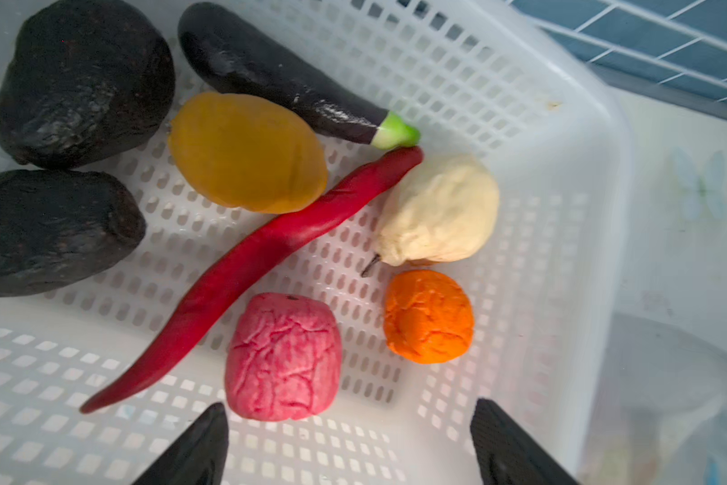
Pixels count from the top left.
<question>After a vertical cut through the gripper's center, which piece, left or right, should I keep to hold on to the dark eggplant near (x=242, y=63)?</question>
<answer>Left</answer>
<question>If only the dark eggplant can be moved, which way, left or right, should it go in the camera image to line up with the gripper?</question>
<answer>Right</answer>
